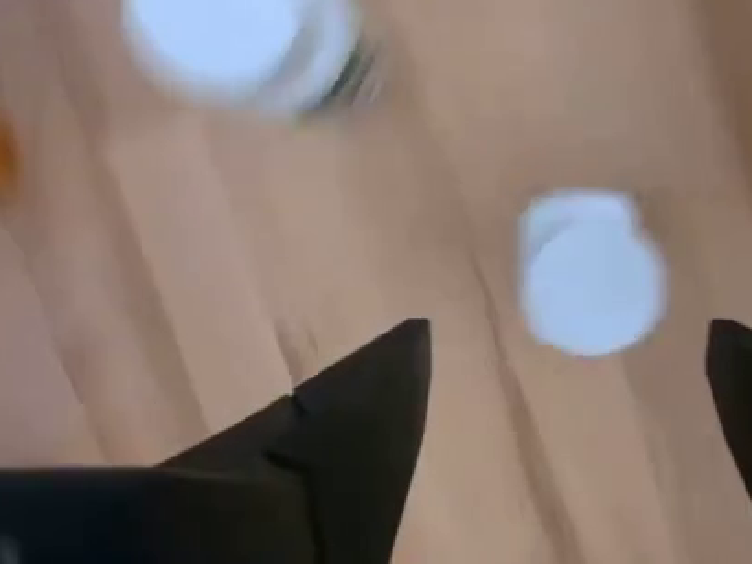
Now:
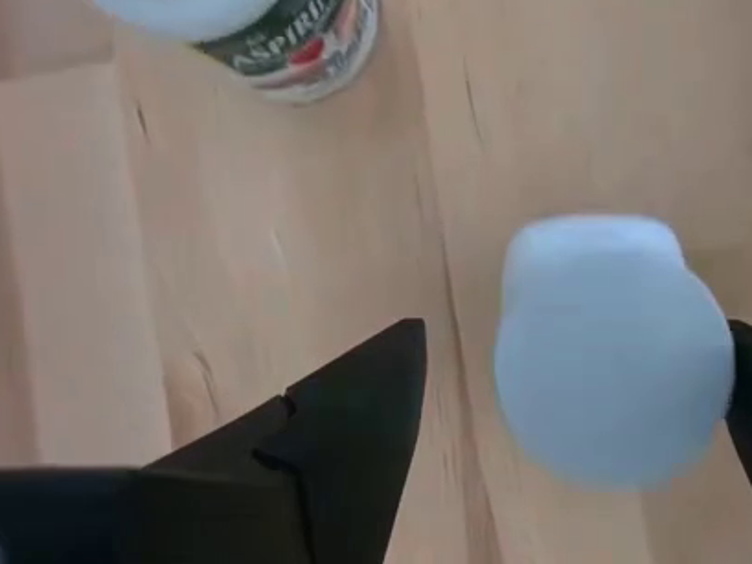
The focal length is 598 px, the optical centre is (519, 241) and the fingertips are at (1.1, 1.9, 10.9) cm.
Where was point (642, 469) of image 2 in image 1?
[614, 340]
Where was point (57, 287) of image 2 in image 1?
[185, 284]
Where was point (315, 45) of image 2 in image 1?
[354, 87]
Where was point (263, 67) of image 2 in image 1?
[322, 109]
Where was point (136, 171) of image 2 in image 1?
[225, 192]
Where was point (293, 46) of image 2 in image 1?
[342, 93]
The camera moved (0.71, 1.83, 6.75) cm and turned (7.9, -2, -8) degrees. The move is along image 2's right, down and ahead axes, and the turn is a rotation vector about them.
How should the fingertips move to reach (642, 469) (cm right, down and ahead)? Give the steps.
Same point in image 1: (614, 340)
Lens distortion: small
Corrected for the turn = (614, 340) rotated by (-7.9, 2, 8) degrees = (618, 442)
Parallax in y = 442 - 469 = -27 px
Pixels from centre = 442 - 241 = 201 px
Depth = (focal length × move down - pixels from centre × move ahead) / parallax = (598 × 1.83 - 201 × 6.75) / (-27) = (1094.34 - 1356.75) / (-27) = -262.41 / (-27) = 9.7 cm
Right of the camera = (x - centre x) × depth / focal length = (642 - 519) × 9.7 / 598 = 2.0 cm
Down from the camera = (y - centre y) × depth / focal length = (469 - 241) × 9.7 / 598 = 3.7 cm
Offset = (right, down, depth) - fingertips = (2.0, 3.7, 9.7) - (1.1, 1.9, 10.9) = (0.9, 1.8, -1.2) cm
Between the fingers? maybe
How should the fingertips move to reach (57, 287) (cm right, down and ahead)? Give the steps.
Same point in image 1: (185, 284)
Lens distortion: small
Corrected for the turn = (185, 284) rotated by (-7.9, 2, 8) degrees = (199, 321)
Parallax in x = 199 - 57 = 142 px
Pixels from centre = 199 - 519 = -320 px
Depth = (focal length × move right - pixels from centre × move ahead) / parallax = (598 × 0.71 - (-320) × 6.75) / 142 = (424.58 - (-2160)) / 142 = 2584.58 / 142 = 18.2 cm
Right of the camera = (x - centre x) × depth / focal length = (57 - 519) × 18.2 / 598 = -14.1 cm
Down from the camera = (y - centre y) × depth / focal length = (287 - 241) × 18.2 / 598 = 1.4 cm
Offset = (right, down, depth) - fingertips = (-14.1, 1.4, 18.2) - (1.1, 1.9, 10.9) = (-15.2, -0.5, 7.3) cm
Between the fingers? no
